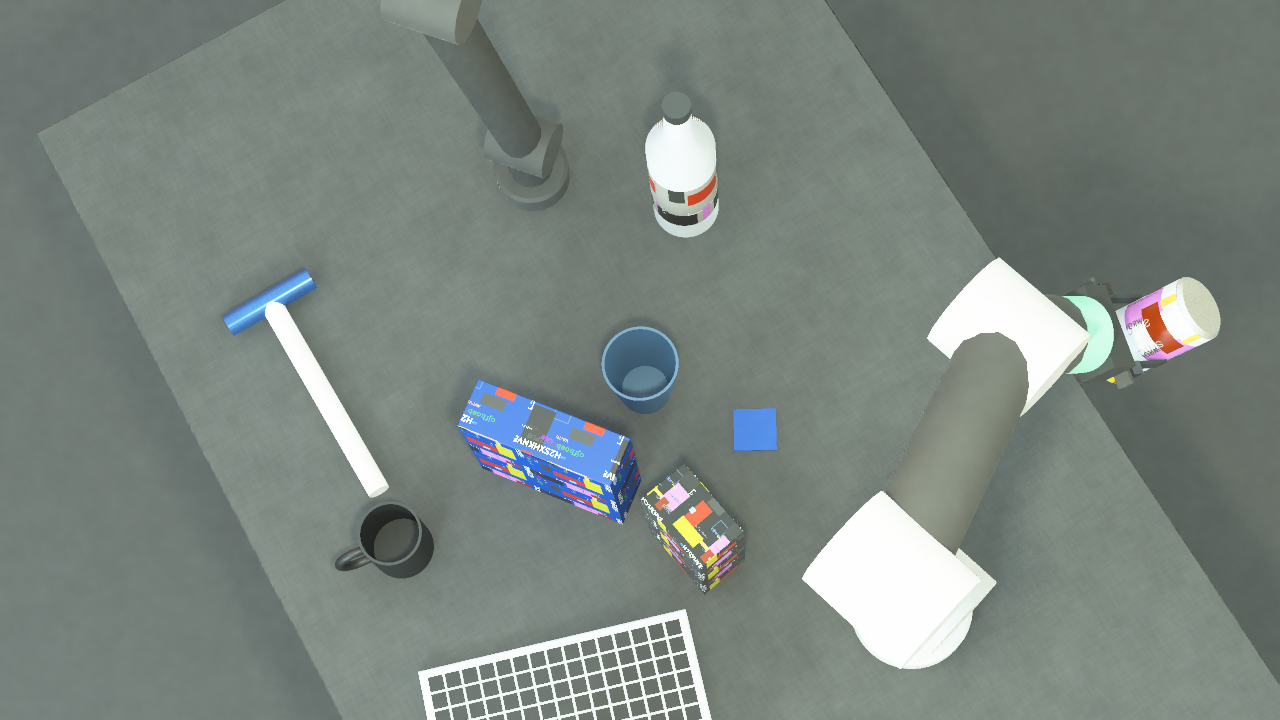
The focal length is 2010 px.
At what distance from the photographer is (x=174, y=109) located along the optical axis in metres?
2.412

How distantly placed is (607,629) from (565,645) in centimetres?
4.9

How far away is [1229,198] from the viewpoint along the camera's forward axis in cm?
304.8

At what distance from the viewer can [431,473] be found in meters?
2.272

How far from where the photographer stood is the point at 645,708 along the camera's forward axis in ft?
7.118

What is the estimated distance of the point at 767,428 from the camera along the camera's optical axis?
226.1cm

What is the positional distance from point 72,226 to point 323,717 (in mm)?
876

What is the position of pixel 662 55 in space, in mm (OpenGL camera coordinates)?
(27, 364, -2395)

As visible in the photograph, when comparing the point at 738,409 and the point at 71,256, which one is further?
the point at 71,256

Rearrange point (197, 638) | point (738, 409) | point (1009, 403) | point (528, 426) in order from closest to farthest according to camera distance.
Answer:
point (1009, 403), point (528, 426), point (738, 409), point (197, 638)

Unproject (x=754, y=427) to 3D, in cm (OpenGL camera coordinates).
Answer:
(12.9, -7.6, -226.2)

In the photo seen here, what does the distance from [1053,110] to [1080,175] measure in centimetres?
11.4

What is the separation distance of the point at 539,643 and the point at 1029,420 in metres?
0.601

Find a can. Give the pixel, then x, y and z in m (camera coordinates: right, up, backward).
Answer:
(1169, 321), at (0.509, 0.037, -1.930)

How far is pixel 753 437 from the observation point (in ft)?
7.410

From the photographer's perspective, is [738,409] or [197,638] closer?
[738,409]

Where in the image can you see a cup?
[641, 368]

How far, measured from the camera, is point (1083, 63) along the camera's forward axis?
3.121 metres

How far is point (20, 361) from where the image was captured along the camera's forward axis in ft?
10.123
